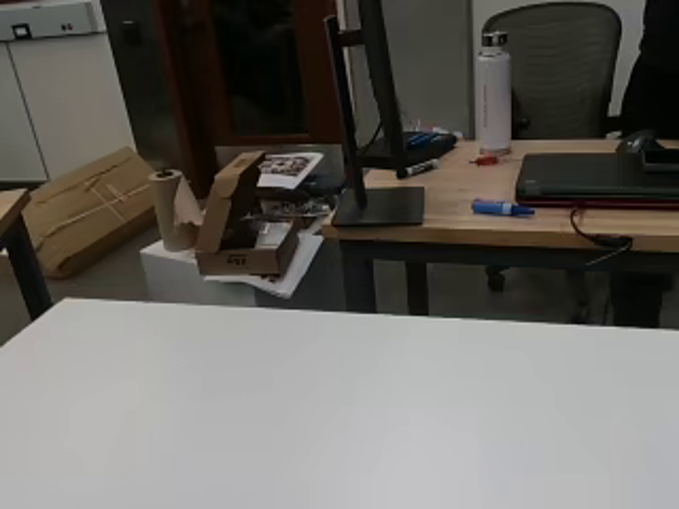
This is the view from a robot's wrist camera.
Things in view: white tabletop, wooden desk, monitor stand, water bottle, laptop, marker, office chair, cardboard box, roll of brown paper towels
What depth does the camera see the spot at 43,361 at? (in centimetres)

Approximately 62.7 centimeters.

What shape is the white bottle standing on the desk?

It is a tall cylinder with a narrower cap.

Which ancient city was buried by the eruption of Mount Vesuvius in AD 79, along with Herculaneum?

Pompeii

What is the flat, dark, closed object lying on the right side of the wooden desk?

A closed laptop

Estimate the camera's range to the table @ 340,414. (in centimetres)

52.0 centimeters from the camera.

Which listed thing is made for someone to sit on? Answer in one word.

Chair

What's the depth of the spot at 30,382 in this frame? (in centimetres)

It's 59.7 centimeters away.

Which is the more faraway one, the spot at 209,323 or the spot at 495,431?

Farther: the spot at 209,323

